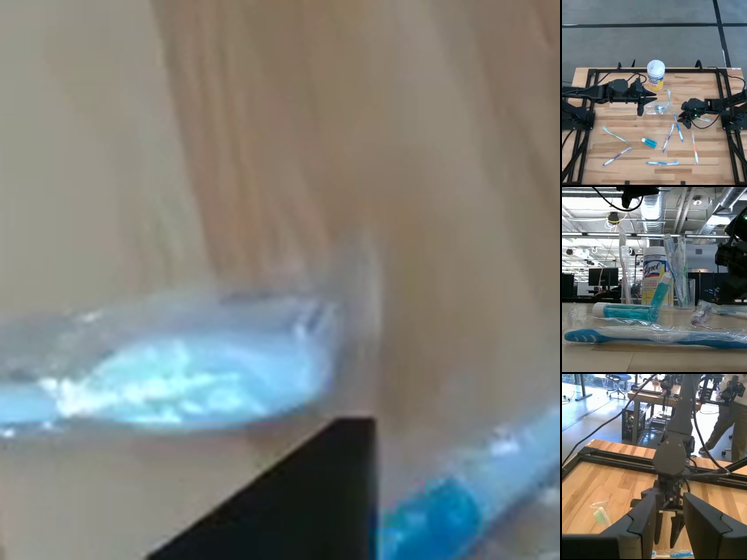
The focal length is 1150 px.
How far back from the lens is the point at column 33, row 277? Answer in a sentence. It's about 7.5 inches away.
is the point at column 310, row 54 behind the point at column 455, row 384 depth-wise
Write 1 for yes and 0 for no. 1
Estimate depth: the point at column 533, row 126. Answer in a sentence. It's 5.9 inches away.
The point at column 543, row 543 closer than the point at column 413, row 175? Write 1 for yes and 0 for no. 1
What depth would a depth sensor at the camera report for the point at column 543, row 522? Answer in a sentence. Its depth is about 5.2 inches.
